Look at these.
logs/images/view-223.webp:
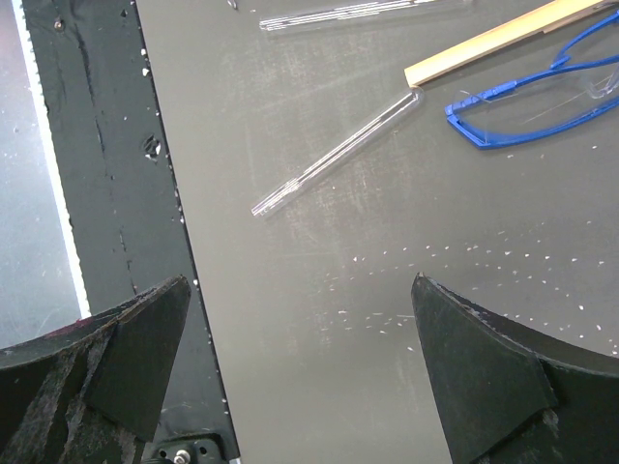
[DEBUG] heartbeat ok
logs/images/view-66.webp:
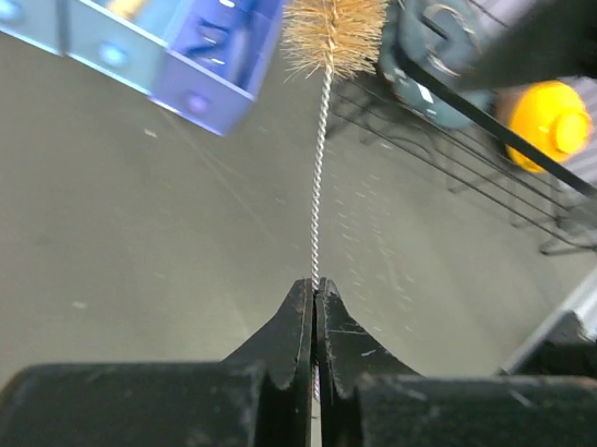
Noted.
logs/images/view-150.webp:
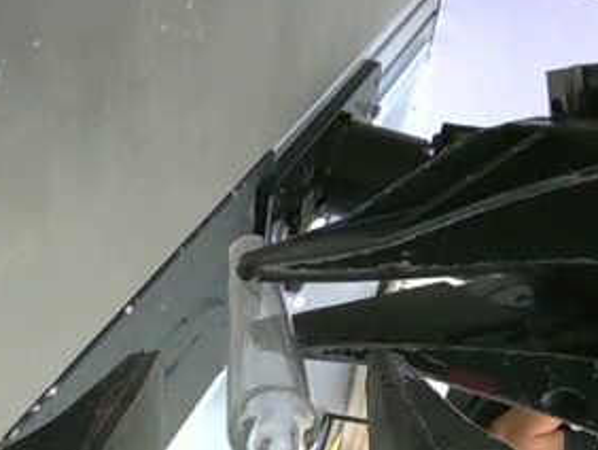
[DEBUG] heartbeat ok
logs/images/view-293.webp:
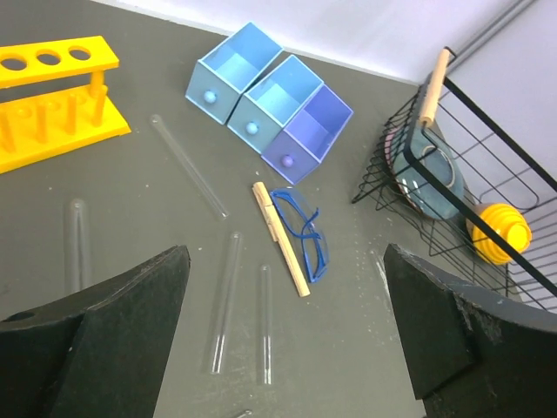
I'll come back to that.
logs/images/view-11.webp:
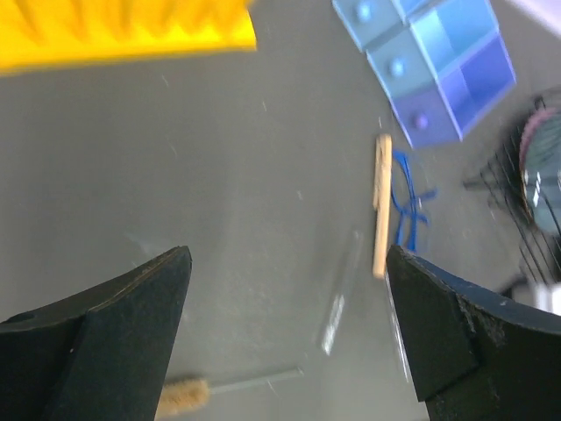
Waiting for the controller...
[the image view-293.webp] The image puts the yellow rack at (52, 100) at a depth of 38 cm.
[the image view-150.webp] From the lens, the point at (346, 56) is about 55 cm away.
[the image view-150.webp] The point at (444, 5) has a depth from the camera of 80 cm.
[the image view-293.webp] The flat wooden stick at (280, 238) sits 49 cm from the camera.
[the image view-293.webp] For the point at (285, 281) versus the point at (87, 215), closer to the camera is the point at (87, 215).
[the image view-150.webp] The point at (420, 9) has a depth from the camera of 74 cm.
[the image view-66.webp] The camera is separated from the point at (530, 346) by 55 cm.
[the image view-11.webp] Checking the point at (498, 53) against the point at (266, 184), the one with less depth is the point at (266, 184).
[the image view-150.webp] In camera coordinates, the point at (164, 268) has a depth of 37 cm.
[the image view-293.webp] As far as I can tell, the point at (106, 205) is 40 cm from the camera.
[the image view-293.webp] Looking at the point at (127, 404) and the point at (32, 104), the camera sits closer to the point at (127, 404).
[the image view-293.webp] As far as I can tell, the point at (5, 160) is 36 cm from the camera.
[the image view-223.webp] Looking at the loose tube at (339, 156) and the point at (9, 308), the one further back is the point at (9, 308).
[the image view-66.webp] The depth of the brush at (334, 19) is 11 cm.
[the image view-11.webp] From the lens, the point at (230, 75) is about 36 cm away.
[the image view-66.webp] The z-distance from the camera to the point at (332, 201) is 46 cm.
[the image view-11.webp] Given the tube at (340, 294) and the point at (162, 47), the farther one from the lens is the tube at (340, 294).
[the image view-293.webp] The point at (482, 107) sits 88 cm from the camera.
